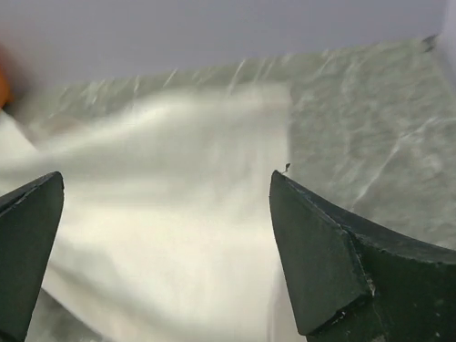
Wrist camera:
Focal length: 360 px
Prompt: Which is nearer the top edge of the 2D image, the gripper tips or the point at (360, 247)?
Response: the gripper tips

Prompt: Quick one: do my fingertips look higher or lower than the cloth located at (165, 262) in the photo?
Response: higher

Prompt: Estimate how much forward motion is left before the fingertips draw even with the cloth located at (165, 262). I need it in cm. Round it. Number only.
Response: 10

